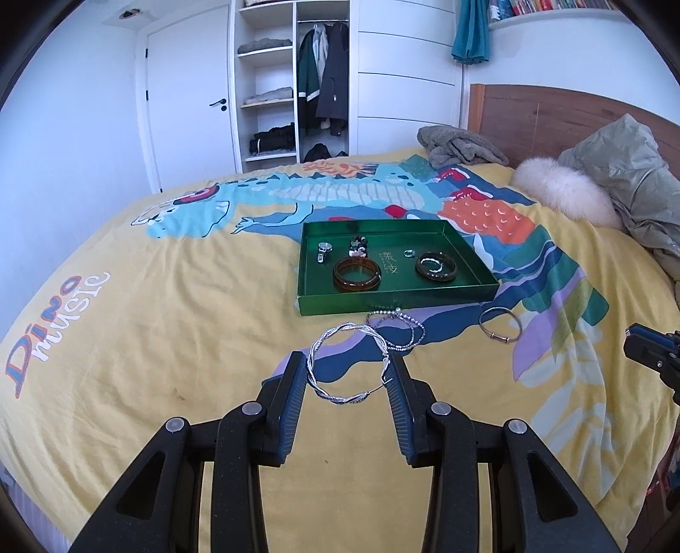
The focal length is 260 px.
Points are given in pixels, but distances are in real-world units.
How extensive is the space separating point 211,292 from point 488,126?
1.46 meters

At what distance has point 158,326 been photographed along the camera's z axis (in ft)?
1.05

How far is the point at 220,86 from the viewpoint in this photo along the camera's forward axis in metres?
1.46

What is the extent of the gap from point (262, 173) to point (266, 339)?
94.2 cm

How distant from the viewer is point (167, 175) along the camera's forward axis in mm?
1859

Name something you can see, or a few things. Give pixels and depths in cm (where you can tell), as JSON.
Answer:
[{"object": "twisted silver bangle", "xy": [340, 398]}, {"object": "bed", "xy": [128, 340], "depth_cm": 29.0}, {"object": "green tray", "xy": [395, 303], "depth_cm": 35.0}]

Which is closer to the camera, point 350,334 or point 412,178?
point 350,334

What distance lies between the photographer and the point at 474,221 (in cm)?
54.5

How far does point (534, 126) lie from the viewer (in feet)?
2.36

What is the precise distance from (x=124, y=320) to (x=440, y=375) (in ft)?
1.60

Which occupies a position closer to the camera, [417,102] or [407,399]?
[407,399]

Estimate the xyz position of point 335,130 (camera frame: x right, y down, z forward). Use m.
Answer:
(-0.070, -1.115, 1.591)

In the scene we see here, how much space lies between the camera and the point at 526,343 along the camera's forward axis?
297mm

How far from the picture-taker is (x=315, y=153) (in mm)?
1651

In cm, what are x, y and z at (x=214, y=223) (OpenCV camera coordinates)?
(-32.7, -16.4, 58.0)

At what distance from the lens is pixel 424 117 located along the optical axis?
4.425 ft

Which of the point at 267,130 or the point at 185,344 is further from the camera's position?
the point at 267,130

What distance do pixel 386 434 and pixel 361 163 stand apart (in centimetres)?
110.7
